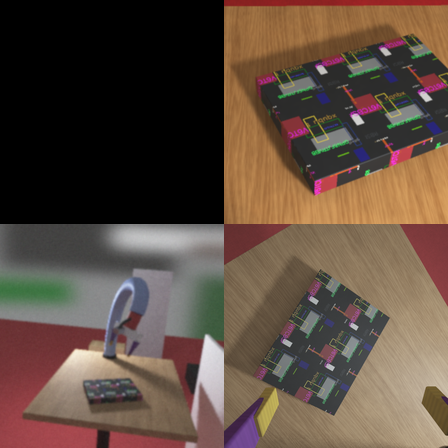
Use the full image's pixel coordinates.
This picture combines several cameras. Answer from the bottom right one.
The camera's distance to the box @ [323, 344] comes out to 26.2 cm.
The camera sees pixel [224, 274] at a depth of 25.0 cm.
The camera depth at pixel [432, 247] is 130.0 cm.
Weighing pixel [431, 314] against pixel [431, 261] for camera distance, the nearer is pixel [431, 314].
The camera's distance to pixel [371, 269] comes out to 30.4 cm.
The real-world distance between pixel [431, 314] and the box @ [323, 344] is approximately 28.2 cm.
The camera is separated from pixel [253, 397] by 26.5 cm.
Going straight from pixel [432, 247] to pixel [415, 260] covers 139.6 cm.
